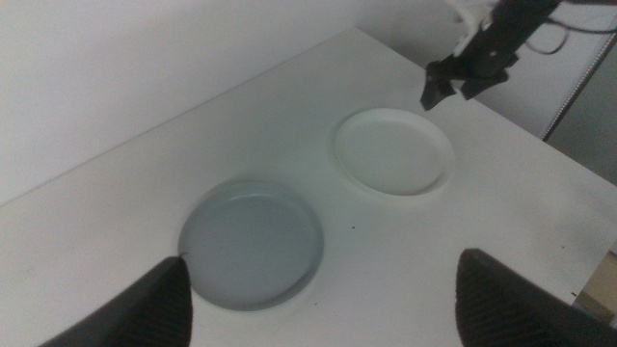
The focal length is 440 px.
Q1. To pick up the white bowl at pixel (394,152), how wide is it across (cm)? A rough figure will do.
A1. 19

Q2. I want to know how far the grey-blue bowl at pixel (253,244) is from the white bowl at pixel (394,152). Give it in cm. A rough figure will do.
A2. 27

